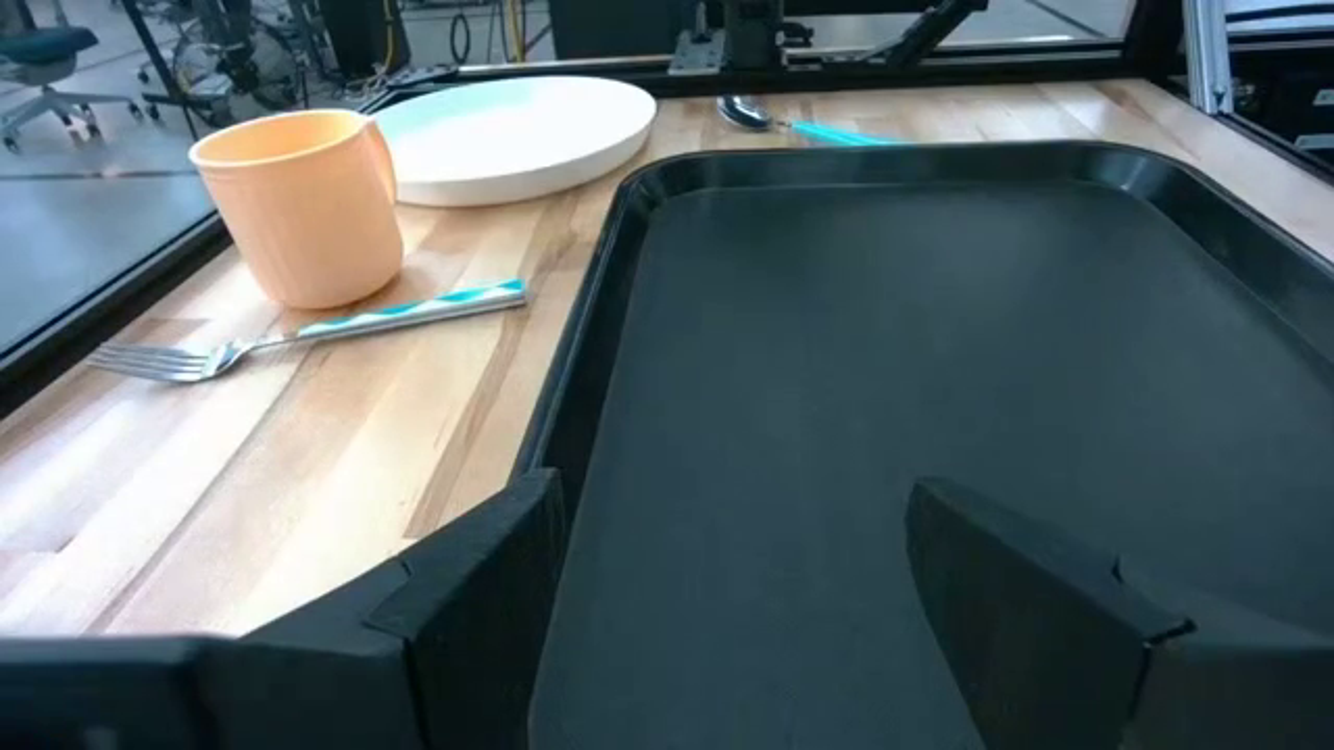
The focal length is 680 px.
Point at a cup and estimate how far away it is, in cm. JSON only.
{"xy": [294, 167], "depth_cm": 33.0}
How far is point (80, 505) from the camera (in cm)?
27.4
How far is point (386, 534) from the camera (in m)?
0.24
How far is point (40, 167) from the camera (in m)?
3.08
